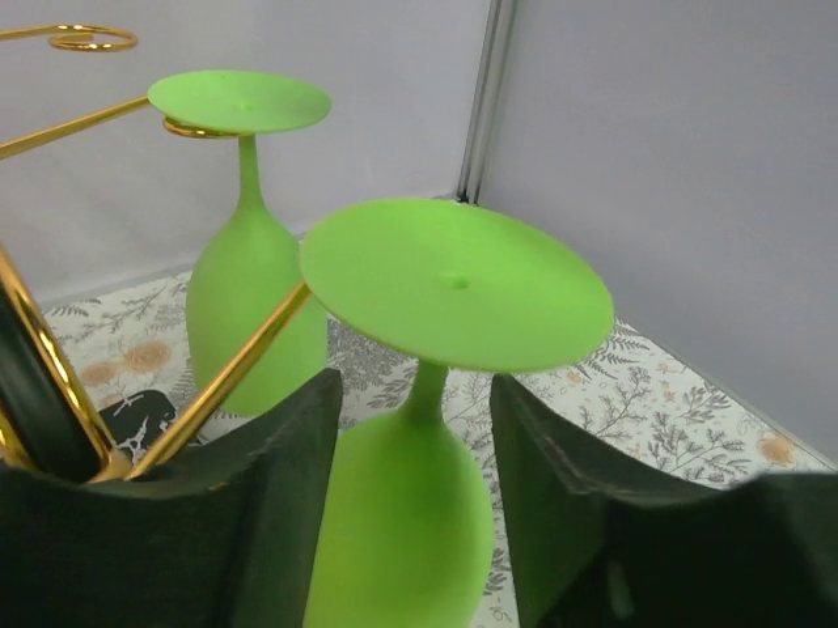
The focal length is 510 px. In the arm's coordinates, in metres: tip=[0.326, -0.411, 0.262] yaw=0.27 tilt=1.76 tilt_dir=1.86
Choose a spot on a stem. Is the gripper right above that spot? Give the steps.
Stem: pixel (423, 406)
Where the gripper would land: (409, 384)
Error right in the image ≈ 0.005 m
Error up in the image ≈ -0.004 m
Image right, in the arm's axes = (cos(yaw), sin(yaw)) = (cos(0.27), sin(0.27)) = (0.964, 0.267)
Image up, in the arm's axes = (-sin(yaw), cos(yaw)) = (-0.267, 0.964)
Move = error right × image right + error up × image up = 0.005 × (0.964, 0.267) + (-0.004) × (-0.267, 0.964) = (0.006, -0.003) m
Target = tip + move = (0.326, -0.411) + (0.006, -0.003) = (0.332, -0.414) m
Length of the move = √(0.006² + (-0.003)²) = 0.007 m
Lined up (within 0.02 m)? 0.007 < 0.02, so yes
